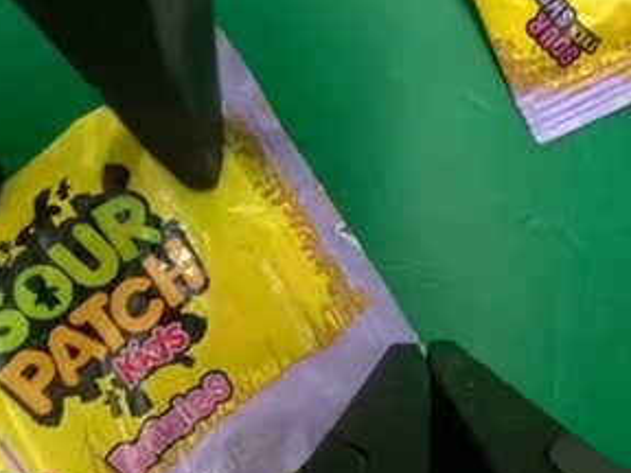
Where along the depth axis is pixel x=47, y=250, counting from the camera? I need it in m. Round it. Answer in JSON.
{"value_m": 0.12}
Where along the depth axis is pixel x=399, y=18, counting from the camera? I need it in m. Round it. Answer in JSON.
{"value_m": 0.14}
Where along the depth axis is pixel x=559, y=410, counting from the camera? I need it in m. Round it. Answer in JSON.
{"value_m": 0.13}
